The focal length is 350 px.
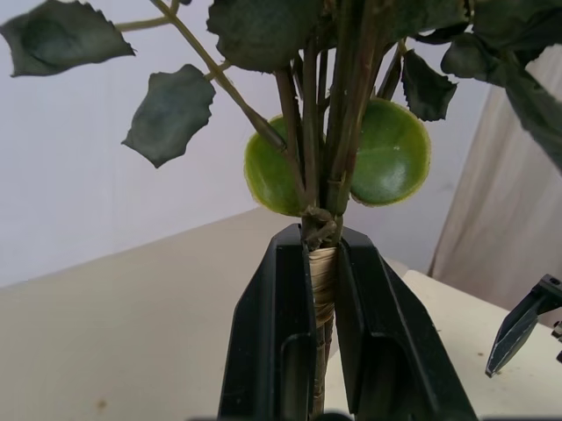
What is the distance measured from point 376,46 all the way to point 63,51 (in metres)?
0.075

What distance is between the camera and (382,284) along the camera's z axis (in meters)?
0.073

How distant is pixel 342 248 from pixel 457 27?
5.7 cm

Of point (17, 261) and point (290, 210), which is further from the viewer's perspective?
point (17, 261)

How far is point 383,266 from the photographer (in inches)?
3.18

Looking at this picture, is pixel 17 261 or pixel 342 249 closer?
pixel 342 249

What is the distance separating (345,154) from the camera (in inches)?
3.28

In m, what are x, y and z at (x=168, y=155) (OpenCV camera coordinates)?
(-0.032, -0.016, 0.098)

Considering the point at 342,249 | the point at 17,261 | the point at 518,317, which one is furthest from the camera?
the point at 17,261

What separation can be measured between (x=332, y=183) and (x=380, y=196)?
0.048 feet

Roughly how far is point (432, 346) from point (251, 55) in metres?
0.068

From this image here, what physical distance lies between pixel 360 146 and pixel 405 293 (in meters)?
0.038

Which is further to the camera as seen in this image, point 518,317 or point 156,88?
point 518,317

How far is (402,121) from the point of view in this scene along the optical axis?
0.091 m

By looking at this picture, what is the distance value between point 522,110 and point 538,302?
0.229 meters

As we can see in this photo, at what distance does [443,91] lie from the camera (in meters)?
0.098

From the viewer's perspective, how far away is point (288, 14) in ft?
0.230

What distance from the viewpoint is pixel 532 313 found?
0.242 m

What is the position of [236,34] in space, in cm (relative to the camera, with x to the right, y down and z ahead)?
(-0.9, -3.7, 7.2)

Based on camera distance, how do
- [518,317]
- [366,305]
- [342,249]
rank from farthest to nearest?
1. [518,317]
2. [342,249]
3. [366,305]

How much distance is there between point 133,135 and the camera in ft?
0.312

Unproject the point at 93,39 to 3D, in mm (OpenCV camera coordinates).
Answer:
(-46, -43, 84)

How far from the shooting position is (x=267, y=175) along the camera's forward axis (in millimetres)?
94
